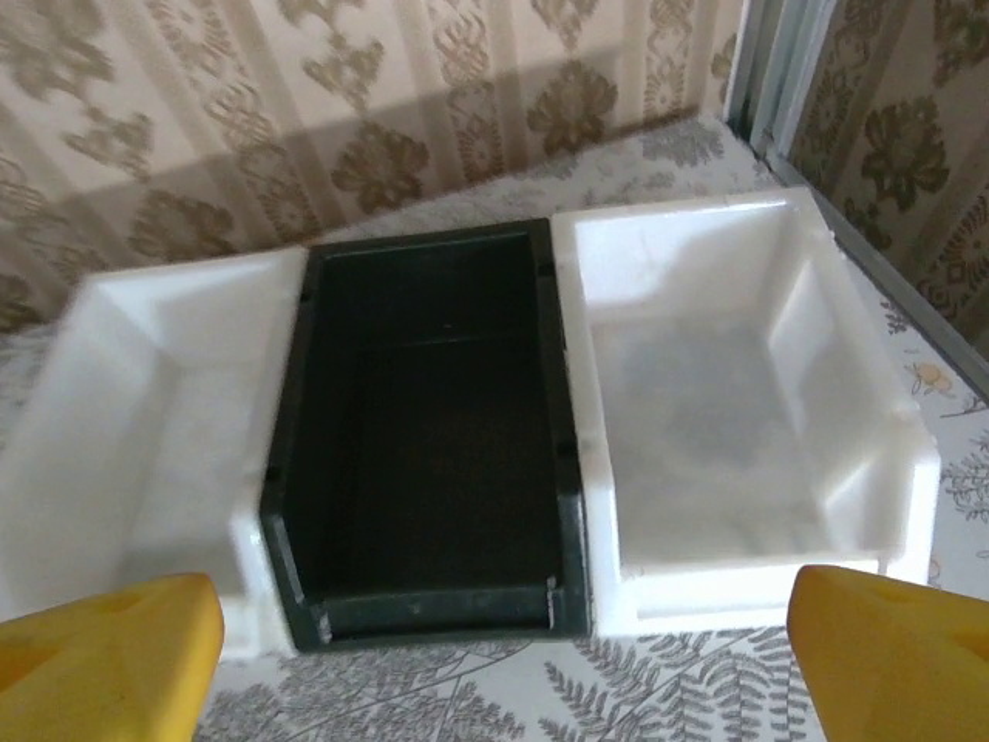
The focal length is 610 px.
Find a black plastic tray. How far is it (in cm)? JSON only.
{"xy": [435, 449], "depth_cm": 31.5}
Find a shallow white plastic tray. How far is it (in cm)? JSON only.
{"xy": [147, 418], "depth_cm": 33.1}
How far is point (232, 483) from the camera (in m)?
0.317
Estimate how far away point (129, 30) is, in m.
0.307
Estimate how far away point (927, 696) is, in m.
0.066
